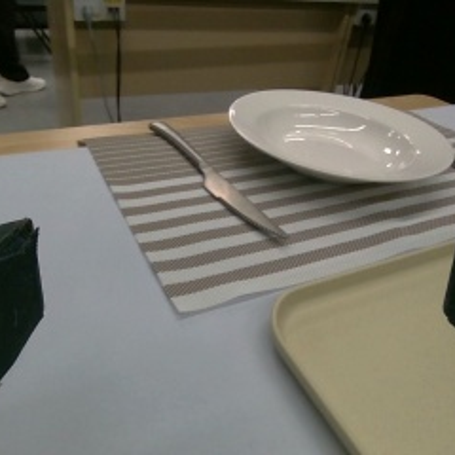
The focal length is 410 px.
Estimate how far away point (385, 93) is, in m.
1.526
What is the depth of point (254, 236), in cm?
30.4
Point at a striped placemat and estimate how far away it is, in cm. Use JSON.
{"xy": [353, 224], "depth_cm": 32.7}
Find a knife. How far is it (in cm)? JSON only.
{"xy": [220, 188], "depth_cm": 35.0}
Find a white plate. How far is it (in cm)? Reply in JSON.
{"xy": [342, 137], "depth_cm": 45.0}
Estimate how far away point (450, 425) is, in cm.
18.9
